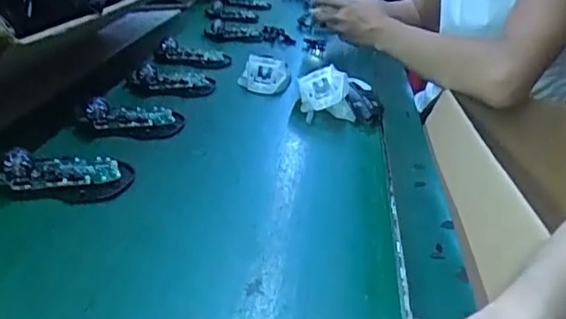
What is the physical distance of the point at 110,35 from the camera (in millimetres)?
878

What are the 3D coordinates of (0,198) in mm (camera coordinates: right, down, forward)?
(-223, 30, 441)

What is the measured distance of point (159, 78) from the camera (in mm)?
688

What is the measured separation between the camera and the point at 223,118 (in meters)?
0.656

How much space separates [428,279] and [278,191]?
0.538ft

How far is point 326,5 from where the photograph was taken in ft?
2.964

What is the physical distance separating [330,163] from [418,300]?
211 millimetres

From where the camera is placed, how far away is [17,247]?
1.399ft

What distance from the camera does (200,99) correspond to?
0.687 m

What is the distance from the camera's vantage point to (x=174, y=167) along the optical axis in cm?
52.1

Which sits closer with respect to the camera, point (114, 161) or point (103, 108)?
point (114, 161)

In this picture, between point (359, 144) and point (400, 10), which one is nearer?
point (359, 144)

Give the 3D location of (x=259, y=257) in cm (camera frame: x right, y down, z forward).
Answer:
(-1.8, 7.5, 42.9)

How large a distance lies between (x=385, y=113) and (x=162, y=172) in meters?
0.329

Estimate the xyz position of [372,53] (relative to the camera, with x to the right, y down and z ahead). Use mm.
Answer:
(139, -166, 876)

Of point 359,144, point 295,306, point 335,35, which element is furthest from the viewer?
point 335,35

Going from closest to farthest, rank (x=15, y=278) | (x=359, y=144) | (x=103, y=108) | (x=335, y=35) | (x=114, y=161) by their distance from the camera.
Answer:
(x=15, y=278) < (x=114, y=161) < (x=103, y=108) < (x=359, y=144) < (x=335, y=35)

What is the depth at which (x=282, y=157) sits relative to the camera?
1.912ft

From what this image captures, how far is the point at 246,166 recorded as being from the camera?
0.559 m

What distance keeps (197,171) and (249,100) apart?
22.0 centimetres

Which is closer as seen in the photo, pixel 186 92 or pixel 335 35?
pixel 186 92

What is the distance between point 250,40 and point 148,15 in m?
0.208

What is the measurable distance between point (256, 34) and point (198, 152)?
47.4cm
